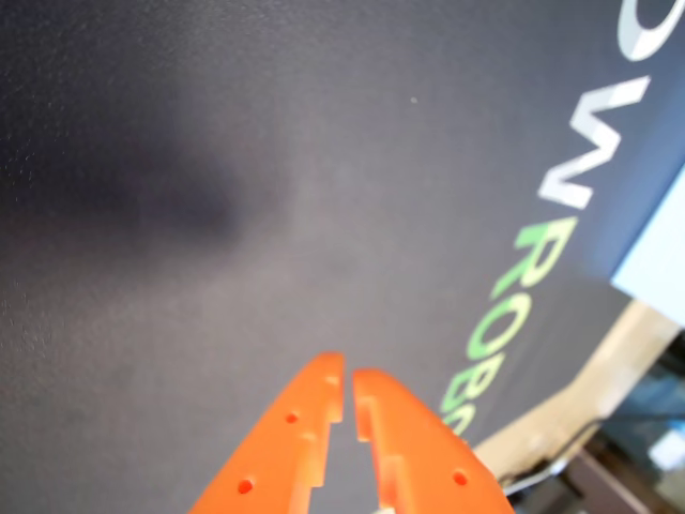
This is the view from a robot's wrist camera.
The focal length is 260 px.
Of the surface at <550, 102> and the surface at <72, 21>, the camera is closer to the surface at <72, 21>.
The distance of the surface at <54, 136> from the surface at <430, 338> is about 27 cm.
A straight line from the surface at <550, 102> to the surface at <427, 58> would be 11 cm long.
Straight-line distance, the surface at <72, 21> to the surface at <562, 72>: 26 cm.
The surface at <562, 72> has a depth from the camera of 17 cm.
